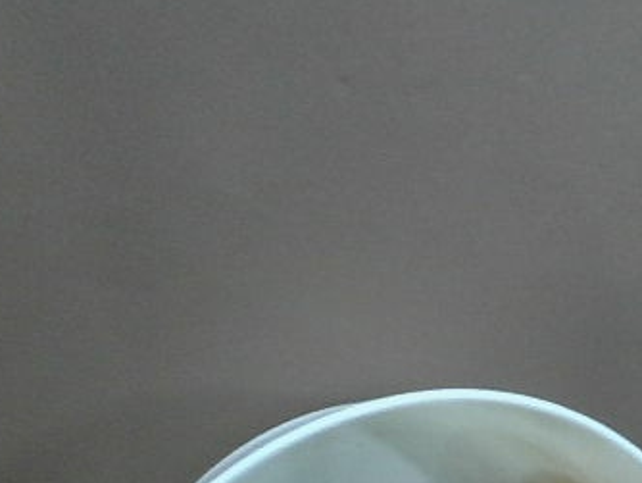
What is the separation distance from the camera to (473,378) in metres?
0.194

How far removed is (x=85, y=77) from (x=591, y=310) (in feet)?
0.388

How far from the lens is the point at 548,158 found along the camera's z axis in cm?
19.6

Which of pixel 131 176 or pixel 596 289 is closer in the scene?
pixel 131 176

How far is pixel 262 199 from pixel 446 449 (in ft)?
0.209

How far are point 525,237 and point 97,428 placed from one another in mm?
96

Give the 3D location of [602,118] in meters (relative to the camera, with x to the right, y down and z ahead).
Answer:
(0.064, -0.028, 0.198)

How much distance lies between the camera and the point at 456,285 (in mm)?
192

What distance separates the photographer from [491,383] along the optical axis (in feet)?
0.640

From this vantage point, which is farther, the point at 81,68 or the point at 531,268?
the point at 531,268

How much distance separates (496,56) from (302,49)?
0.043m

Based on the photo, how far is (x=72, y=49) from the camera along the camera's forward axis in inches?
6.88

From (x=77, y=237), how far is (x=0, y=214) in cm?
1.4

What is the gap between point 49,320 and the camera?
0.176m

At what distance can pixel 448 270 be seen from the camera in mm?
192

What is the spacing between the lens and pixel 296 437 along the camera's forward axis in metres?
0.175

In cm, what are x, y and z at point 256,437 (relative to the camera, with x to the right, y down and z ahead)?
(-1.3, 3.9, 18.4)

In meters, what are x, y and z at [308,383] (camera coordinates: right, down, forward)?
(-0.002, 0.029, 0.187)

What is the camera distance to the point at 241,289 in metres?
0.183

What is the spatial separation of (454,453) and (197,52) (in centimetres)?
9.6

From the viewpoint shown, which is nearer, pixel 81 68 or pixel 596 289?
pixel 81 68
